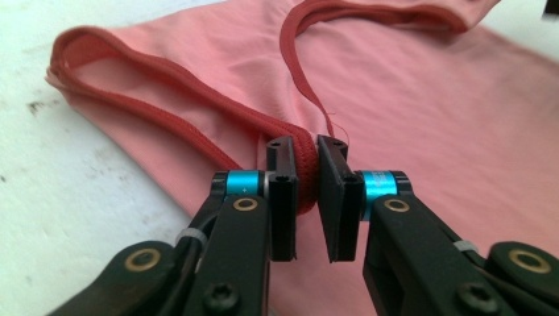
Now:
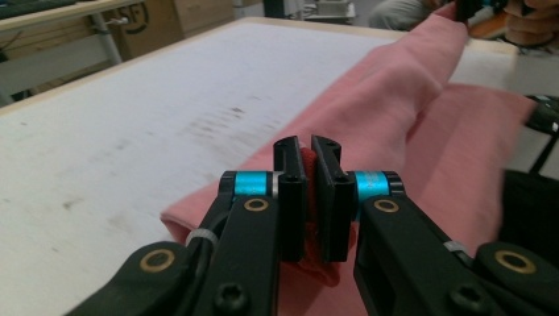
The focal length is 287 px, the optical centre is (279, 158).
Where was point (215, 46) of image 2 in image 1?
out of view
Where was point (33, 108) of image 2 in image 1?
out of view
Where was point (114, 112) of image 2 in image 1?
out of view
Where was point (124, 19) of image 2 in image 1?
out of view
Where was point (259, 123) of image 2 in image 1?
[327, 56]
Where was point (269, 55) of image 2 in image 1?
out of view
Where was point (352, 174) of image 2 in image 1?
on the gripper
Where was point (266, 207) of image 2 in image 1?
on the gripper
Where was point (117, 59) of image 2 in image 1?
out of view
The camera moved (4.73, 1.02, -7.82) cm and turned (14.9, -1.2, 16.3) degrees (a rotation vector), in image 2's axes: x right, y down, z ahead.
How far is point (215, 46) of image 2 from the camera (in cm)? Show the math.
Same point in image 1: out of view, so can't triangulate
Depth by eye ≈ 51.8 cm
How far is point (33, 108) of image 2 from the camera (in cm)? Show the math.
Same point in image 1: out of view, so can't triangulate
Depth by eye ≈ 36.9 cm
